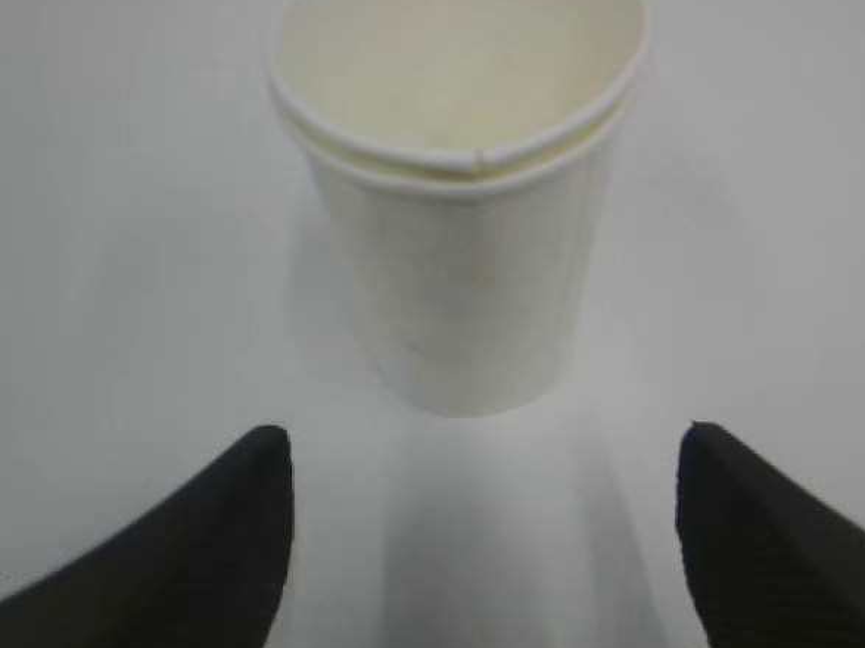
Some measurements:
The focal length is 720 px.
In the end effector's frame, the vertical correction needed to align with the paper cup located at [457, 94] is 54 mm up.
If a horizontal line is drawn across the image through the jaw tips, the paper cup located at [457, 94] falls above it.
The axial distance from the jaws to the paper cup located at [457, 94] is 73 mm.
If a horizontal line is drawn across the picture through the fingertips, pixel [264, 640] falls below it.
